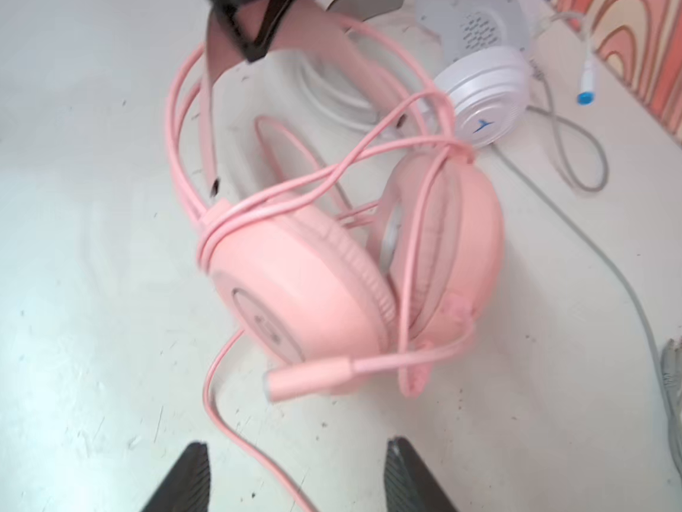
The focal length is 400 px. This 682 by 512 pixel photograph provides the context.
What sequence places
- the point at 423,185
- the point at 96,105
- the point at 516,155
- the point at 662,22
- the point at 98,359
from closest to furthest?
the point at 423,185, the point at 98,359, the point at 96,105, the point at 516,155, the point at 662,22

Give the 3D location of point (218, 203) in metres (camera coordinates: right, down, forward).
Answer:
(-0.059, -0.023, 0.182)

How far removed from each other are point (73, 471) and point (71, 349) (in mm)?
73

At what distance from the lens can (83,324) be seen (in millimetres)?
273

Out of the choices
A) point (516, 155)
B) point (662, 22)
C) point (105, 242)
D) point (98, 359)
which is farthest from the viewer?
point (662, 22)

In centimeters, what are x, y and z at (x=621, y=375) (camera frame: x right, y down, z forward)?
(22.6, 9.0, 36.0)

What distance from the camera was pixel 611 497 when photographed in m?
0.323

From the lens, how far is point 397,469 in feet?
0.316

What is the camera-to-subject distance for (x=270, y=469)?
27.1 cm

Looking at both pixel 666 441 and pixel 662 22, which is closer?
pixel 666 441

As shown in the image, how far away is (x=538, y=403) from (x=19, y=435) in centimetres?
37.0

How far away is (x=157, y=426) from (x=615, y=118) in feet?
1.760

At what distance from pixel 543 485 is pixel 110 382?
1.032 feet

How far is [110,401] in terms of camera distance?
26.2 cm

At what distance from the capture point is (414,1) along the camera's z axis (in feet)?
1.376

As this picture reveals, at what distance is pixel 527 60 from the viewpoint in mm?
356

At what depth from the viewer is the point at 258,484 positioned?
268mm

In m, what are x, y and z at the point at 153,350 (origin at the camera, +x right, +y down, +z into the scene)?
(-0.137, 0.063, 0.279)

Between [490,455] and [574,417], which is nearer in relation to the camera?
[490,455]

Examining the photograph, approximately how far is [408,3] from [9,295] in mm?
452

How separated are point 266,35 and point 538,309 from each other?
0.986 feet

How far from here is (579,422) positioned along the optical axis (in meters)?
0.337

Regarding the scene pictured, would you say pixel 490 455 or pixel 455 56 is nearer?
pixel 490 455
